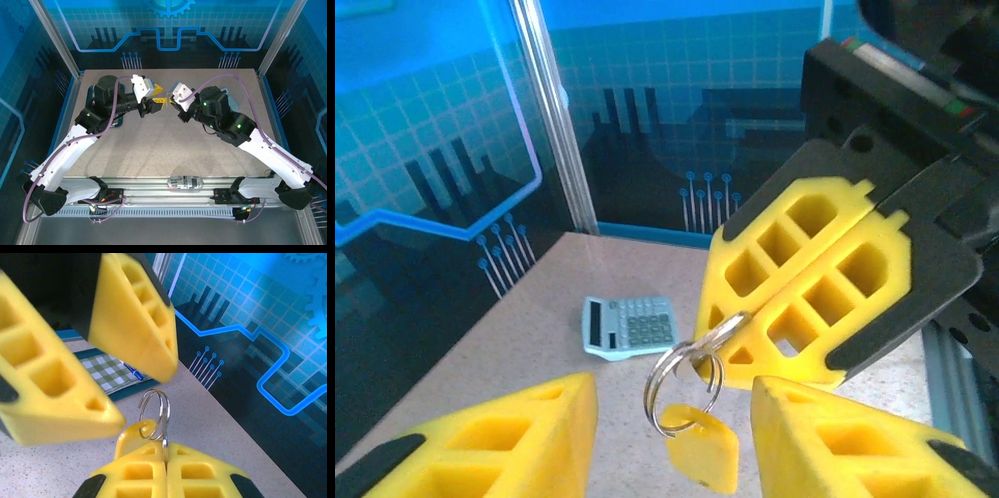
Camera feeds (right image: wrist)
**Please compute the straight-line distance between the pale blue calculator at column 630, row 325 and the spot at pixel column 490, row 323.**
approx. 26.5 cm

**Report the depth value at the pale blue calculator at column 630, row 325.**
approx. 63.5 cm

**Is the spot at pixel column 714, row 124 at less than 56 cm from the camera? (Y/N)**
N

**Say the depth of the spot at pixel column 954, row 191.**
approx. 9.1 cm

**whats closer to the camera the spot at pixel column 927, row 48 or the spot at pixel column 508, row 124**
the spot at pixel column 927, row 48

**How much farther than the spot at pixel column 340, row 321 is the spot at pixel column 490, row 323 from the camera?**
approx. 19.8 cm

